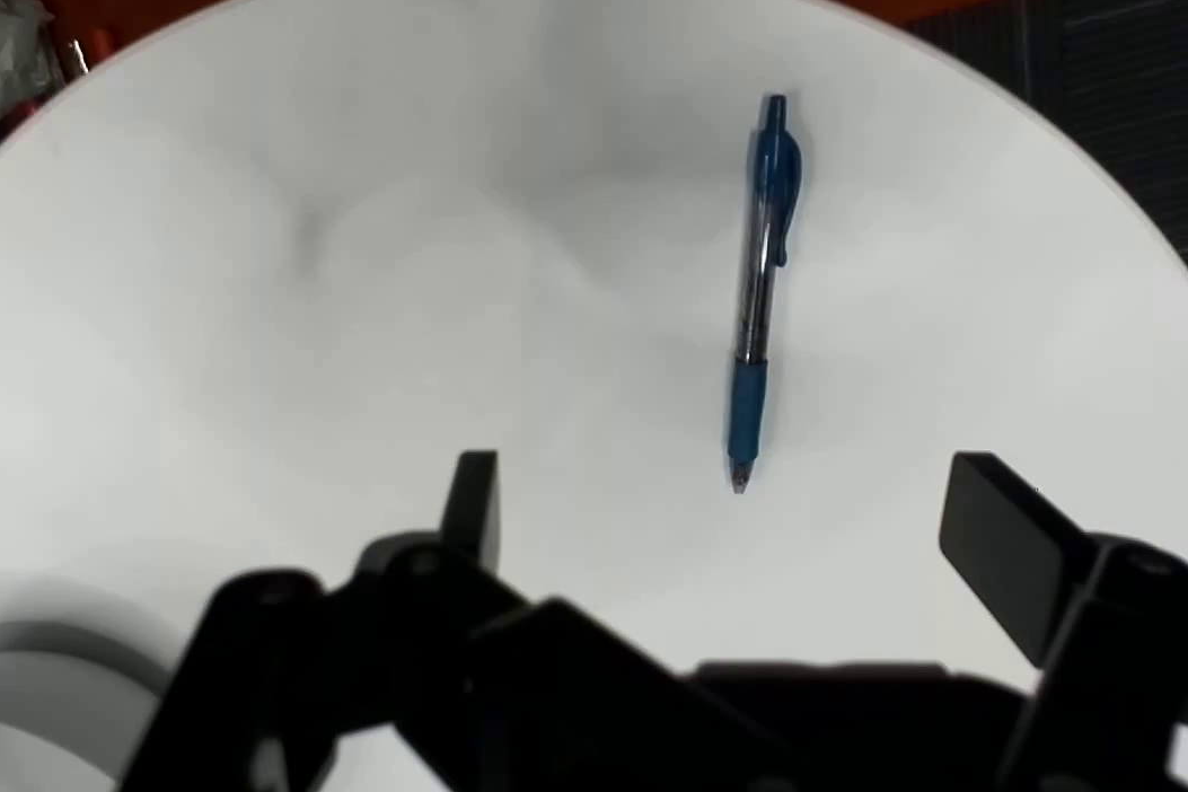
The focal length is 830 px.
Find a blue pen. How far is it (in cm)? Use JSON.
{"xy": [775, 158], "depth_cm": 27.8}
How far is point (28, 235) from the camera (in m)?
0.296
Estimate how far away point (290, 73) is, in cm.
27.4
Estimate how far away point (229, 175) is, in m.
0.288
